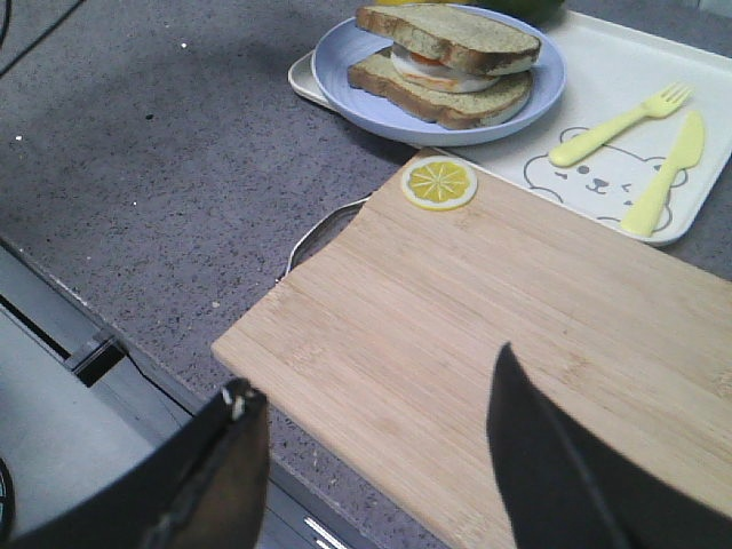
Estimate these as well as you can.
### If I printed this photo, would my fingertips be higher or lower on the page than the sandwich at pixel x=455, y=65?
Lower.

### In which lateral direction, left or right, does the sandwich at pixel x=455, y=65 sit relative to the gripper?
Right.

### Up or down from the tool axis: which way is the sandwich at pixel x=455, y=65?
Up.

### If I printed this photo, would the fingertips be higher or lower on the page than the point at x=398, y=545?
Higher.

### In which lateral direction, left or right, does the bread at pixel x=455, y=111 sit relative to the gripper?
Right.

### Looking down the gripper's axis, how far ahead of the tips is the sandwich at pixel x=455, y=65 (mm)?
381 millimetres.

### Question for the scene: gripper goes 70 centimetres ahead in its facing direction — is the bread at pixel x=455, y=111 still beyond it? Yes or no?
No.

